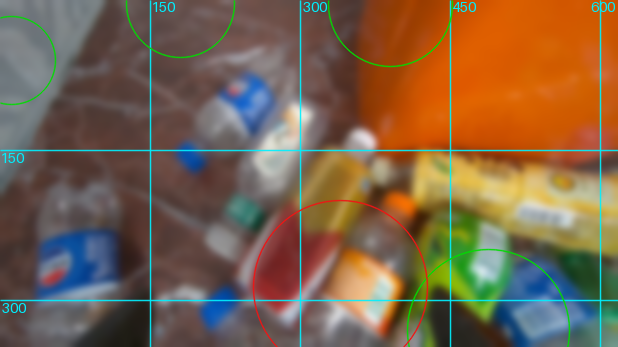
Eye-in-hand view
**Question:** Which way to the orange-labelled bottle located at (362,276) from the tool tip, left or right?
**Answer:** right

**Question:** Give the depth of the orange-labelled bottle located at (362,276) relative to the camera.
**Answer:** about 22.2 cm

